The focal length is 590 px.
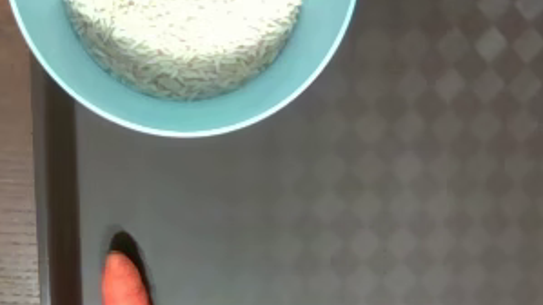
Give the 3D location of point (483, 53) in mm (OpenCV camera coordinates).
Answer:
(92, -43, 270)

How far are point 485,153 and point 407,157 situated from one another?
1.43 inches

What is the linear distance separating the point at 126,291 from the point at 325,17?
5.30 inches

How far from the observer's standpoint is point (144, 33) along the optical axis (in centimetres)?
23.3

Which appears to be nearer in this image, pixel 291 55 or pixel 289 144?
pixel 291 55

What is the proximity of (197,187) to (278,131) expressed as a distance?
43mm

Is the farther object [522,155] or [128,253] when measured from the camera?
[522,155]

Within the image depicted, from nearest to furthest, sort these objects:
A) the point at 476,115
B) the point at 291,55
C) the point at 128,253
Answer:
the point at 291,55, the point at 128,253, the point at 476,115

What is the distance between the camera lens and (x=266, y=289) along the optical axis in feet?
0.87

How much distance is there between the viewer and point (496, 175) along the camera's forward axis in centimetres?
27.7

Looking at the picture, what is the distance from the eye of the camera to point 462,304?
0.923ft

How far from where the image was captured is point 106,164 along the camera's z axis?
0.813ft

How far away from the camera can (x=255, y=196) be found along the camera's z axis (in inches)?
10.23

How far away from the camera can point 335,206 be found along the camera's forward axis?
10.48 inches

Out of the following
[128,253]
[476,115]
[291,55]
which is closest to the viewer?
[291,55]

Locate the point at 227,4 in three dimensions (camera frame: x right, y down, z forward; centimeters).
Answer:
(-1.8, -5.8, 23.6)

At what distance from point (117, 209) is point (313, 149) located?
8.9 cm

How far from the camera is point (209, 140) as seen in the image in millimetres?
254

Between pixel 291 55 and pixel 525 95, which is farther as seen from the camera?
pixel 525 95

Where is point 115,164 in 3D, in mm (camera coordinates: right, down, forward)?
(-67, 5, 248)

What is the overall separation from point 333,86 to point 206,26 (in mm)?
62

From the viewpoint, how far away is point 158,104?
23.0cm
